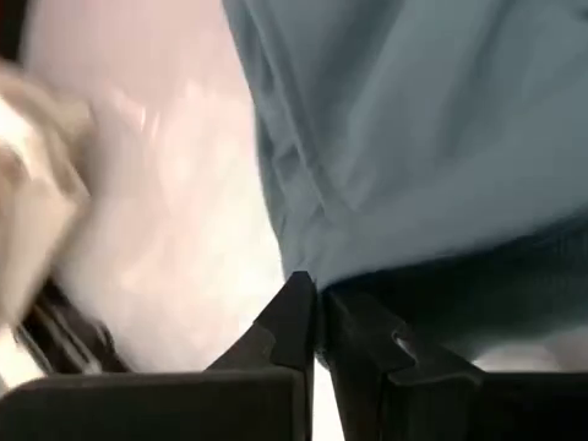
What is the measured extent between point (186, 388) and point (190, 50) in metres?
0.295

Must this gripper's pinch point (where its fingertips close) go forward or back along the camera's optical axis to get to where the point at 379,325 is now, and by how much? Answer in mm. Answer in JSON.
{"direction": "back", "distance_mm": 36}

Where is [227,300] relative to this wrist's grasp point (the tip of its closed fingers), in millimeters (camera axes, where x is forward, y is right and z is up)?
(165, -53, -36)

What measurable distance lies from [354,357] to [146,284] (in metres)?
0.286

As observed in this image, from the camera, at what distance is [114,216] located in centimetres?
34.3

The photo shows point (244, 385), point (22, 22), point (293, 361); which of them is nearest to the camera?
point (244, 385)

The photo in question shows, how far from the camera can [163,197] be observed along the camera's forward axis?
30.6 cm

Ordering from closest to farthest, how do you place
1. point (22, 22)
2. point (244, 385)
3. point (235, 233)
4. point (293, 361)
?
point (244, 385) → point (293, 361) → point (235, 233) → point (22, 22)

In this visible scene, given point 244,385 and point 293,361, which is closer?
point 244,385

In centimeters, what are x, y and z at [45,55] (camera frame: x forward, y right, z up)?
(39.7, -25.5, 16.9)

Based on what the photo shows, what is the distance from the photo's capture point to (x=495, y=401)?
0.116 feet

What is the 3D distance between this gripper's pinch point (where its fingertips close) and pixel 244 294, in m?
0.164

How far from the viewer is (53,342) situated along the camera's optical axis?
39.5 centimetres

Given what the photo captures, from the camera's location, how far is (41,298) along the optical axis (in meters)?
0.407

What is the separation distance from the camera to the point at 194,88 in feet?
0.937

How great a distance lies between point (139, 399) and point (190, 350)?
0.929 ft

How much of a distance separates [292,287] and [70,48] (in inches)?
15.52

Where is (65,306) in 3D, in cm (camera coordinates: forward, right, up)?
(39.5, -23.4, -8.8)

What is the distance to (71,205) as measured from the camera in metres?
0.332

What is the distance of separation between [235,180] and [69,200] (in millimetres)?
165

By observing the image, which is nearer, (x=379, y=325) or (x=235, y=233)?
(x=379, y=325)

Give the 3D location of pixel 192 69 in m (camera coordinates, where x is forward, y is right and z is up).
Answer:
(0.286, -0.074, 0.110)

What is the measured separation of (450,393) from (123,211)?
33.9cm

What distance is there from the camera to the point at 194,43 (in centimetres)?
28.4

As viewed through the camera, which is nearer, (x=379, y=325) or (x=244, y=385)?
(x=244, y=385)

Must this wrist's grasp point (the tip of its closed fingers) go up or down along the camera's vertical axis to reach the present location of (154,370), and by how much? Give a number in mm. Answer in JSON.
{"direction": "down", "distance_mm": 104}

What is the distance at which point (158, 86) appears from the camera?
30.6 centimetres
